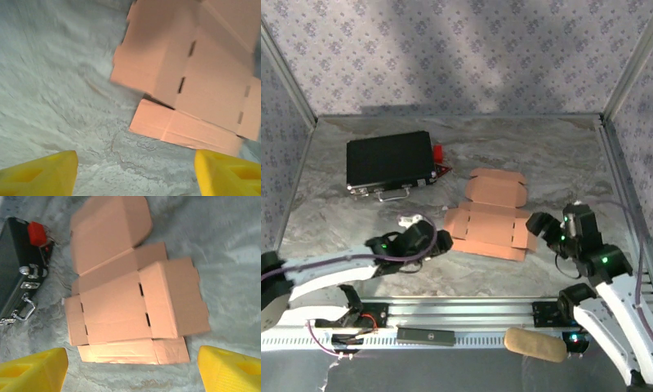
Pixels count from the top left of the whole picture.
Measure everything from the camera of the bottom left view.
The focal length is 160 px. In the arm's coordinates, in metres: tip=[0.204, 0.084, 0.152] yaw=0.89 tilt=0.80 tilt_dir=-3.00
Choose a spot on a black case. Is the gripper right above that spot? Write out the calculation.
Black case: pixel (16, 277)
Going straight down, the gripper lands at: (195, 327)
Offset right in the picture ≈ -0.407 m
Offset up in the picture ≈ 0.103 m
Picture right, in the arm's axes = (cos(yaw), sin(yaw)) = (cos(0.89), sin(0.89)) = (0.629, 0.777)
Picture up, in the arm's axes = (-sin(yaw), cos(yaw)) = (-0.777, 0.629)
Move = offset right · picture right + offset up · picture up = -0.407 · (0.629, 0.777) + 0.103 · (-0.777, 0.629) = (-0.336, -0.251) m
Target = tip + move = (0.204, 0.084) + (-0.336, -0.251) = (-0.132, -0.167) m
Length of the move = √((-0.336)² + (-0.251)²) = 0.419 m
Lined up (within 0.02 m)? 0.419 ≥ 0.02, so no
